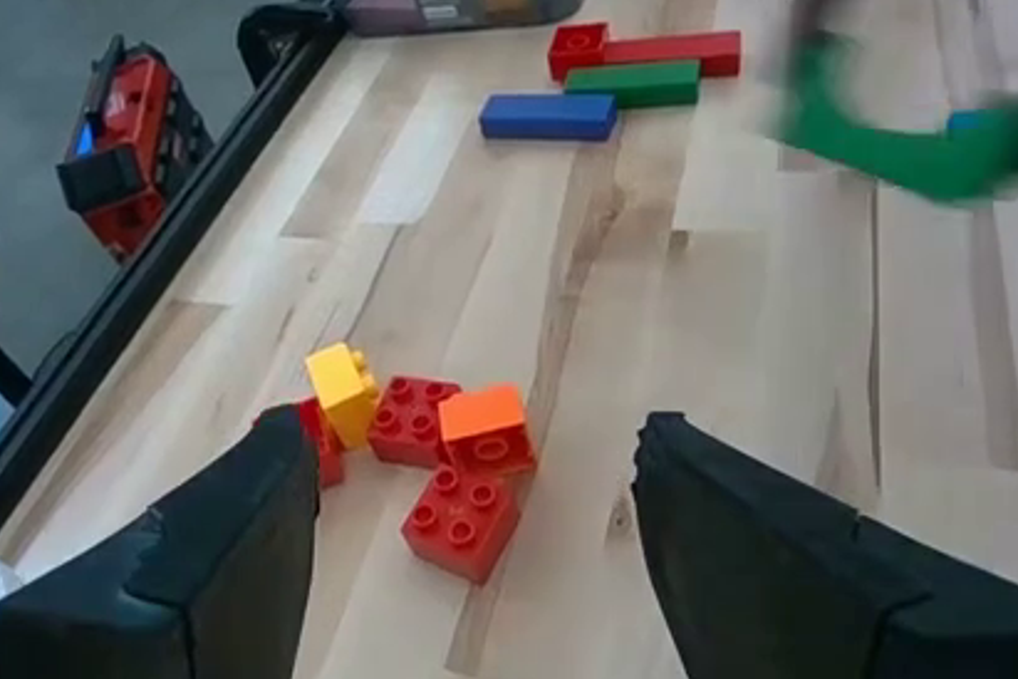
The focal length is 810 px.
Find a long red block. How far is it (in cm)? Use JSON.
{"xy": [461, 521], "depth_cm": 28.9}
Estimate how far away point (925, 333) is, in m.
0.31
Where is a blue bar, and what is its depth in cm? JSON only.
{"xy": [533, 115], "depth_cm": 45.6}
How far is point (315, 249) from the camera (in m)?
0.45
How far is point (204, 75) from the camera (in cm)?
253.8
